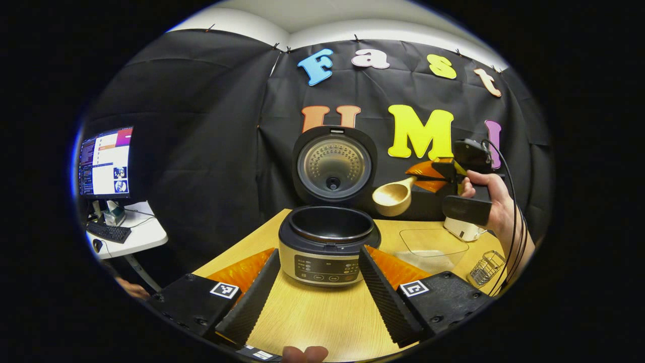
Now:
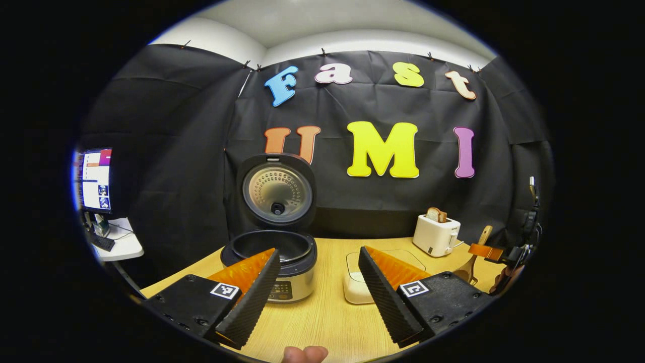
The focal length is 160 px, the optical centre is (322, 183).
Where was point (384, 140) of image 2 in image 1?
[423, 124]
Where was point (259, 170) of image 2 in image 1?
[319, 141]
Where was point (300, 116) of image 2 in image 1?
[338, 96]
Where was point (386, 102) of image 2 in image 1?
[423, 89]
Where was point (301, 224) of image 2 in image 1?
[354, 200]
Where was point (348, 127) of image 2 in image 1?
[389, 109]
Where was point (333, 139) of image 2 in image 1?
[374, 119]
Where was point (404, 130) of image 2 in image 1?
[442, 117]
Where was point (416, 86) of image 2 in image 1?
[450, 78]
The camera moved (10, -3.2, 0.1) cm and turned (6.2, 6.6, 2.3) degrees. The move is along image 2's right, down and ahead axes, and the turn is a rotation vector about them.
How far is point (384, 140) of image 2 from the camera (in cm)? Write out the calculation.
Match in image 1: (423, 124)
Lens distortion: too large to triangulate
Depth by eye ≈ 63.3 cm
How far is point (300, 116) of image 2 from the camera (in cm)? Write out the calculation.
Match in image 1: (338, 96)
Lens distortion: too large to triangulate
Depth by eye ≈ 75.7 cm
